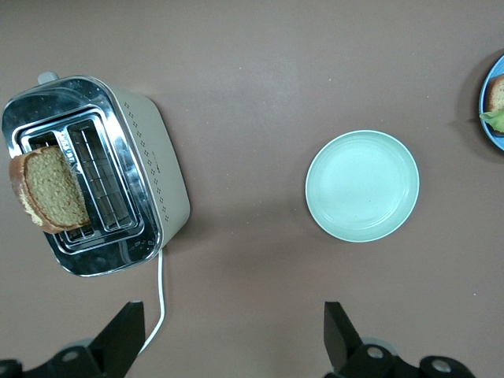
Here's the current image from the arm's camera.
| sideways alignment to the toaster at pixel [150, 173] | left: 5 inches |
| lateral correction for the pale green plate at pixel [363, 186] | right |
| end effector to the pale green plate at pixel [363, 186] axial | 15 inches |
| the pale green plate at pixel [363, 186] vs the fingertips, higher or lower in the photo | higher |
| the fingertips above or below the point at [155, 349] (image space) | above |
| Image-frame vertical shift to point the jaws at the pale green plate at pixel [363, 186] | up |
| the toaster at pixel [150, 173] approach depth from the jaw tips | 10 inches |
